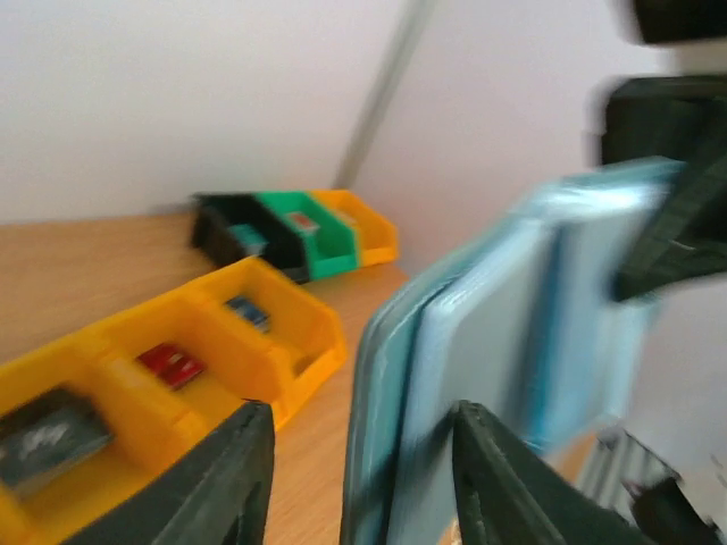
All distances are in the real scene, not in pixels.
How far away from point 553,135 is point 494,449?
77.0cm

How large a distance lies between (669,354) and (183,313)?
70.7cm

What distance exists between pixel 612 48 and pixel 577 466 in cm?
62.0

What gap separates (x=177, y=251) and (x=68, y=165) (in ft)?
0.574

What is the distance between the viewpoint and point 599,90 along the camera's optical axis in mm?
684

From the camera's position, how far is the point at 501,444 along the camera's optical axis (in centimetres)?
7.1

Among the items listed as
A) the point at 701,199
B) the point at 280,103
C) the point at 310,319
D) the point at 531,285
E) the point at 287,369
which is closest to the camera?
the point at 531,285

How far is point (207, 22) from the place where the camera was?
1.932 feet

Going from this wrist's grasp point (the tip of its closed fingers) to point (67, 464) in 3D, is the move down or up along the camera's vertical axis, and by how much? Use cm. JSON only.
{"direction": "down", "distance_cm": 11.6}

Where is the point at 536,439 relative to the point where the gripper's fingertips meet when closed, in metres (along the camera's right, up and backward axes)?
(0.057, -0.022, -0.048)

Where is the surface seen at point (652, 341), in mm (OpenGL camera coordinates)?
(461, -113, -693)

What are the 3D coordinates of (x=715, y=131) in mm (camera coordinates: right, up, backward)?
(125, 49, -155)

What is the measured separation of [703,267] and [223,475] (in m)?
0.168

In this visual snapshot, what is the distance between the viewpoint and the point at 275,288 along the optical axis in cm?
57.1

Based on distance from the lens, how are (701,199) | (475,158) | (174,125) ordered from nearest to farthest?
(701,199), (174,125), (475,158)

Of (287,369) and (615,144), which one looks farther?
(287,369)

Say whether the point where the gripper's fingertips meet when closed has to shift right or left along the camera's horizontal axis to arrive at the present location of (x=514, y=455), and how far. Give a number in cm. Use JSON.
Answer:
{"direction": "right", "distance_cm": 2.3}

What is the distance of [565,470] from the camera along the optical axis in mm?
606

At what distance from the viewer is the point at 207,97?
0.655 meters

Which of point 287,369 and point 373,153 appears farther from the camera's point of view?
point 373,153

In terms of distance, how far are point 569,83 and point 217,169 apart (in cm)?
59.4

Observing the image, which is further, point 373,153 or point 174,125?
point 373,153

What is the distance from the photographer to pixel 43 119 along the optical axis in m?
0.523

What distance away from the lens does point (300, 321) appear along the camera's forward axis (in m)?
0.569

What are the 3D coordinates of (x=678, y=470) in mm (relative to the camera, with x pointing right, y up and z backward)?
(513, -324, -708)

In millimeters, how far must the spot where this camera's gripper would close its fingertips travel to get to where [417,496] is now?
21

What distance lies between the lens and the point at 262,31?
655 mm
